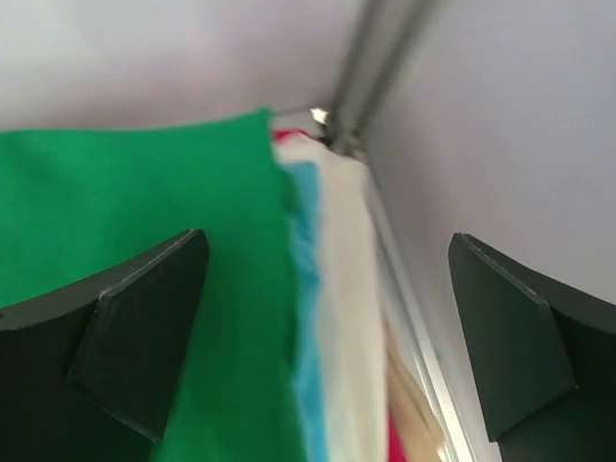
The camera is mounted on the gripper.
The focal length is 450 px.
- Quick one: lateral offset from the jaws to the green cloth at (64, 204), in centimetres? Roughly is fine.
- 11 centimetres left
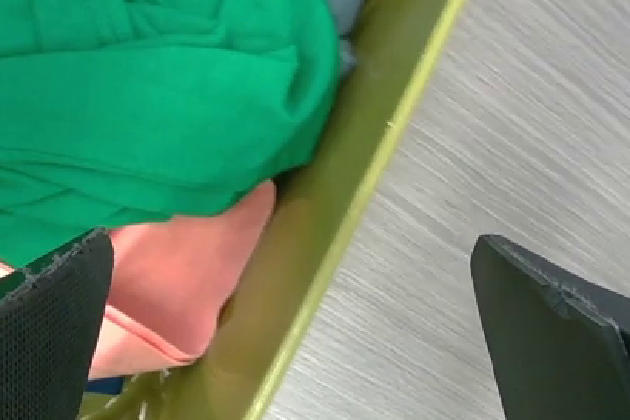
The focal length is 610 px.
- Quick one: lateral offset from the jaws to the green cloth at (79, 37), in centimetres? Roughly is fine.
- 8 centimetres left
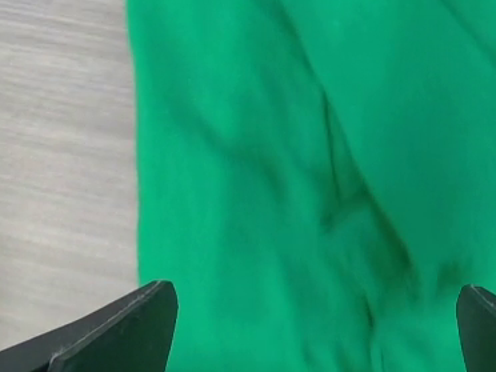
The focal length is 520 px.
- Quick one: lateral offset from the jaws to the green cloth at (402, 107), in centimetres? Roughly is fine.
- 3 centimetres right
